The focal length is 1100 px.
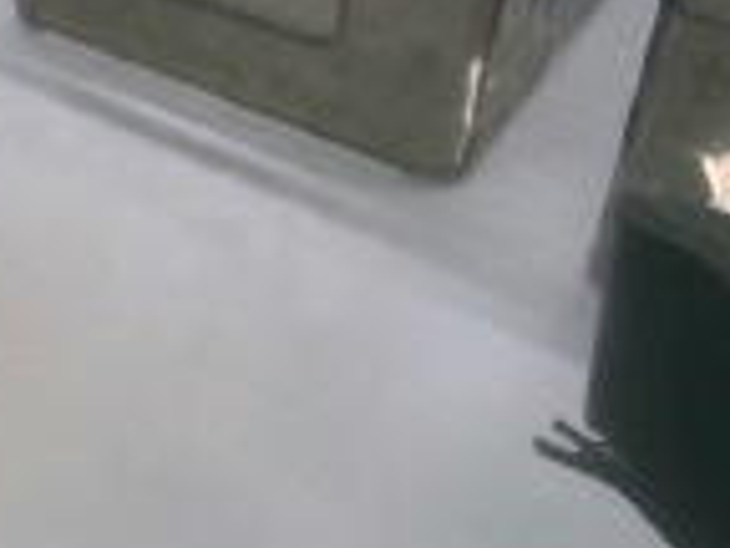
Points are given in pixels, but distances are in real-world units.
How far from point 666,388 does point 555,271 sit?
7.00 inches

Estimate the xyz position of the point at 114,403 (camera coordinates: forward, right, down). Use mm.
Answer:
(235, -54, 28)

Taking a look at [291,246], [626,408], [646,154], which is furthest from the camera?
[291,246]

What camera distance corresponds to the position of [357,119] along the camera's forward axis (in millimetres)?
287

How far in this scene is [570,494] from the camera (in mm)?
234

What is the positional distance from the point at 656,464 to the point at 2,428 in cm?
16.1

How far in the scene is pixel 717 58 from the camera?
21.9 cm

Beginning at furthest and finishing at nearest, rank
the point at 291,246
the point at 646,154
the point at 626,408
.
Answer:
the point at 291,246 > the point at 646,154 > the point at 626,408

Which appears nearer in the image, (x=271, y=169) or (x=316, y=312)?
(x=316, y=312)

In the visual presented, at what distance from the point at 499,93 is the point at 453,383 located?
0.081 meters

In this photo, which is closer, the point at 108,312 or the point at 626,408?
the point at 626,408

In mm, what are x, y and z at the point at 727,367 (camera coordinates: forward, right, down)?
(93, 26, 7)

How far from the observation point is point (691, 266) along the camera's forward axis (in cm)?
9.5

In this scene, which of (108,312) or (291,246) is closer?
(108,312)

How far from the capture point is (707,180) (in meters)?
0.237

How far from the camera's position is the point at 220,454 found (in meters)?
0.230

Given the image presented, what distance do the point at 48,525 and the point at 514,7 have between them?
0.158 metres

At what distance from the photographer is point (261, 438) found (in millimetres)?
234

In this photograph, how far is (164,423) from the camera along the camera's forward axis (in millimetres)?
233

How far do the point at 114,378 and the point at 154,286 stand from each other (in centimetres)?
2.8

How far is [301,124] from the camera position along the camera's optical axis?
0.297 m

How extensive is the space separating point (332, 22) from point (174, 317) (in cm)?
8.5

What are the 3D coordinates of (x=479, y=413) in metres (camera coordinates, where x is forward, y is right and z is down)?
(0.245, 0.022, 0.029)
